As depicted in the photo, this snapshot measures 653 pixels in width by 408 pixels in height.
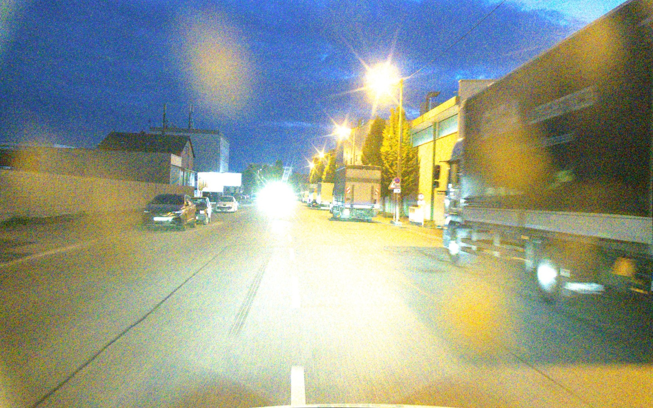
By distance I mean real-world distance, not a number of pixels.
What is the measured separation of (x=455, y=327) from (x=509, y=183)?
13.9 feet

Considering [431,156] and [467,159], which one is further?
[431,156]

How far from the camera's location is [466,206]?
13.0 metres

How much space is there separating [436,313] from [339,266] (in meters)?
5.23

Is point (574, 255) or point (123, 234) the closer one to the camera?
point (574, 255)

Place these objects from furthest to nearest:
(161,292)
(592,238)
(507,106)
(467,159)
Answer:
(467,159) → (507,106) → (161,292) → (592,238)

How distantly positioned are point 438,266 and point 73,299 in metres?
7.93

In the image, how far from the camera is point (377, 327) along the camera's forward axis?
673 cm

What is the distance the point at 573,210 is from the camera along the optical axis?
7.80 meters

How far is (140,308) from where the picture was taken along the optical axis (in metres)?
7.69

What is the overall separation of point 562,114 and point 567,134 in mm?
323

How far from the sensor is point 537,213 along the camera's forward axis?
896 cm

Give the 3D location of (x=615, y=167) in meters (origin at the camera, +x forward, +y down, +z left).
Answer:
(6.58, -0.38, -3.40)

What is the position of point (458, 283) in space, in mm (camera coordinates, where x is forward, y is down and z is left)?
(10286, 1482, -2377)

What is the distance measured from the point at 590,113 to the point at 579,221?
55.3 inches

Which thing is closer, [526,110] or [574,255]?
[574,255]

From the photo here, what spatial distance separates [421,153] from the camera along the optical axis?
44.5 m

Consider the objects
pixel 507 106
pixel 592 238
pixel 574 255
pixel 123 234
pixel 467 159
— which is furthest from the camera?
pixel 123 234

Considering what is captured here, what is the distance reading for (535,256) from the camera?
923cm

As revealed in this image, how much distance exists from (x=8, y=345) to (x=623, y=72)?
297 inches

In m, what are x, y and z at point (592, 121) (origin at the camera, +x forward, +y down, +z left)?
(7.25, -0.99, -3.45)

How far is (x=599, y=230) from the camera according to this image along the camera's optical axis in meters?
7.02

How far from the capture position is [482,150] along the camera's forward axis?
11.7 meters
